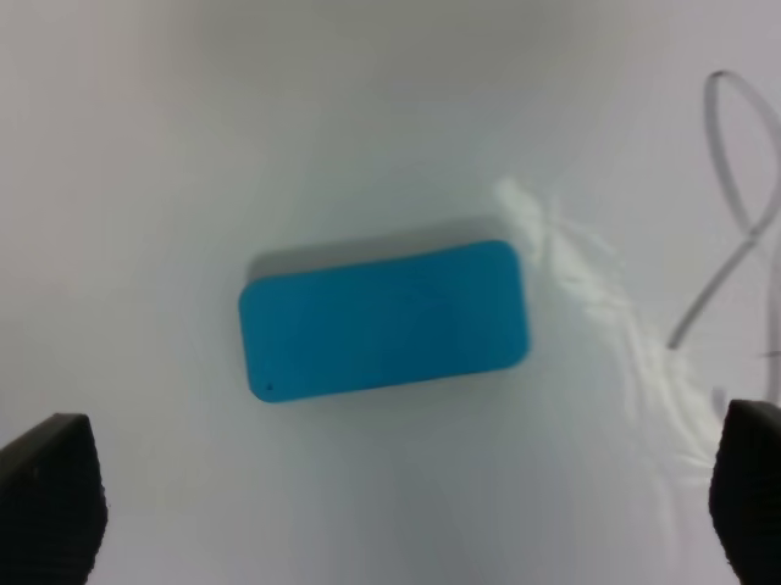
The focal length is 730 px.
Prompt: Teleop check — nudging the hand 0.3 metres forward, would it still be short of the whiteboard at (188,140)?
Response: no

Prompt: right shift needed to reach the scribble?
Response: yes

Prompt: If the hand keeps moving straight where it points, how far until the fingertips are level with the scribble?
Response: approx. 0.148 metres

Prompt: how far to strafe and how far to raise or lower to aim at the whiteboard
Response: 0.081 metres left and 0.021 metres up

